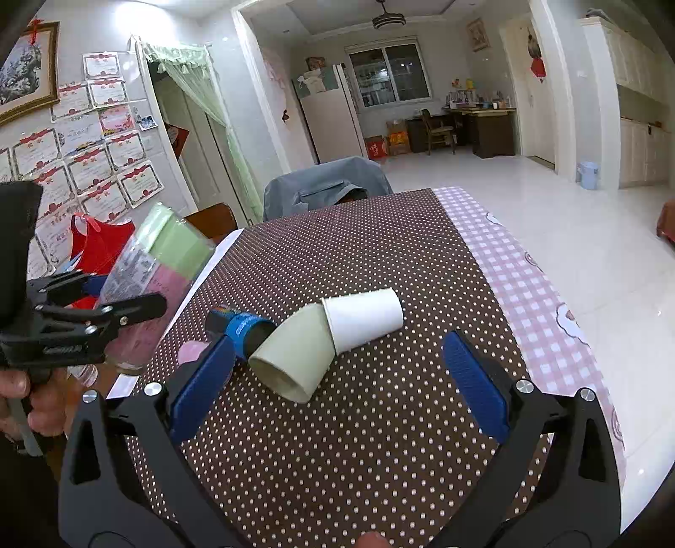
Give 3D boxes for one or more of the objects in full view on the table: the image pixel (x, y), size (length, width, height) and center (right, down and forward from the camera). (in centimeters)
1. white paper cup: [292, 362]; [10.8, 7.4, 7.5]; [-3.9, 9.9, 27.7] cm
2. white paper cup: [355, 321]; [8.9, 4.2, 6.7]; [3.4, 5.9, 30.6] cm

